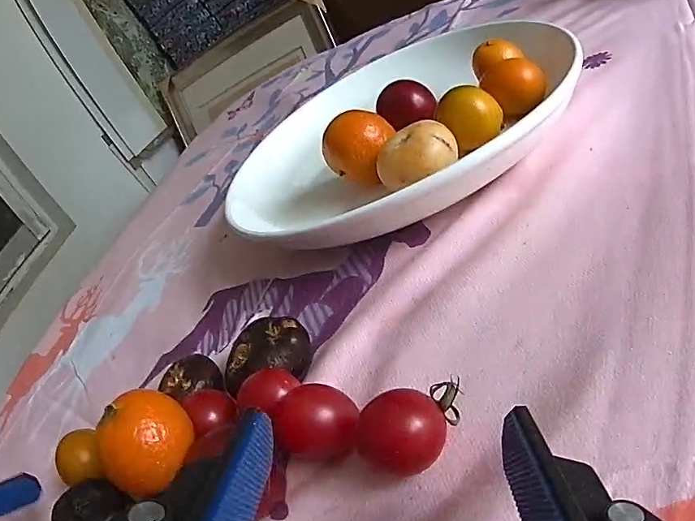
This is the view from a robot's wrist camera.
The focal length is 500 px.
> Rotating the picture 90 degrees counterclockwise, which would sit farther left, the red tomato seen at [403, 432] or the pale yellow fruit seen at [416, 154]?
The pale yellow fruit
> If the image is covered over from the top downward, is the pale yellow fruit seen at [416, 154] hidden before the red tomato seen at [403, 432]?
Yes
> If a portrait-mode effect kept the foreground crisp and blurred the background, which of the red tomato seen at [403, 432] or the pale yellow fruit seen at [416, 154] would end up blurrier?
The pale yellow fruit
